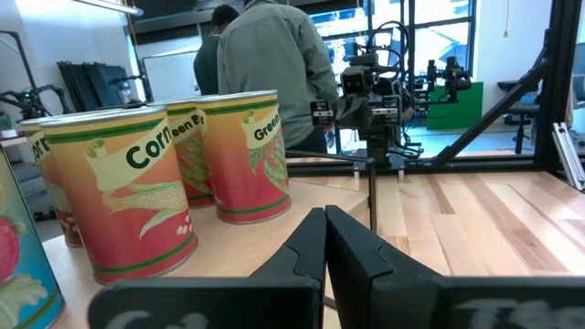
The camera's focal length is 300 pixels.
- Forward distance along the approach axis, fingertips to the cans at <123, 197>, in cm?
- approximately 5.5 cm
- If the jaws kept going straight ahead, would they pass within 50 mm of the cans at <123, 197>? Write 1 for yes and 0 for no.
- 0
